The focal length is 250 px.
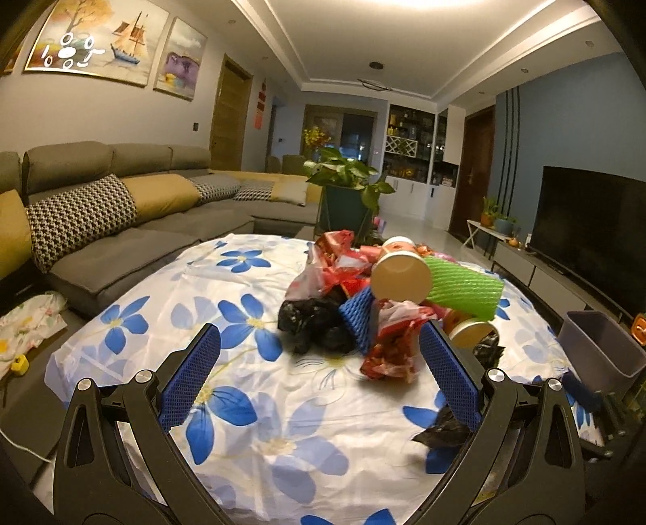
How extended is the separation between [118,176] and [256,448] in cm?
173.2

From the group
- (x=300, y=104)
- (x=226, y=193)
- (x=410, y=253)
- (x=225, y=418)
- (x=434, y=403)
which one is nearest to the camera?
(x=225, y=418)

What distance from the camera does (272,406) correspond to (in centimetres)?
18.6

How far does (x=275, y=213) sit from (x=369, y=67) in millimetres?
3345

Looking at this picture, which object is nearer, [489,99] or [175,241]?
[175,241]

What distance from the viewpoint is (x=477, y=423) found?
5.1cm

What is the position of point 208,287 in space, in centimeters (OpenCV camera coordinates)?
(-15.7, 4.0, 31.5)

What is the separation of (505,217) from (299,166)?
260.5cm

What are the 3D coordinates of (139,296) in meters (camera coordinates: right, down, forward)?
(-0.255, 0.053, 0.274)

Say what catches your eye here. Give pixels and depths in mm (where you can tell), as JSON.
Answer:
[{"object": "blue foam net", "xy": [359, 315]}, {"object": "flowered tablecloth", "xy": [250, 404], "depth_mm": 182}, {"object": "green foam net", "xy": [464, 287]}, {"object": "TV", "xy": [594, 230]}, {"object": "black bag", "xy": [315, 323], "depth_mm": 259}, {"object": "grey sofa", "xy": [141, 249], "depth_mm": 790}]

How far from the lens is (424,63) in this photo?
2518 millimetres

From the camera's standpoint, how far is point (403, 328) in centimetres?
22.8

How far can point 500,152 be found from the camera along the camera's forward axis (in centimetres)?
245.8

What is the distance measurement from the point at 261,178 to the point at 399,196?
3.283 meters

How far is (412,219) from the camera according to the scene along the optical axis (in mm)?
4584

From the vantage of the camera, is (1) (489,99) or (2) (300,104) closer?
(1) (489,99)

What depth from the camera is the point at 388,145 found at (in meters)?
4.542

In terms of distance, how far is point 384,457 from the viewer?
14.7 centimetres
